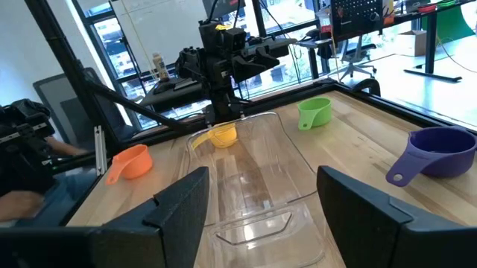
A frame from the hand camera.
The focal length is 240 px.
Operator: How far past the fingertips, in the pointing direction, is the purple cup at [446, 155]?
A: 184 mm B: 101 mm
Robot: A
Operator: right shift needed to reach the purple cup at [446, 155]?
A: Yes B: No
Robot: A
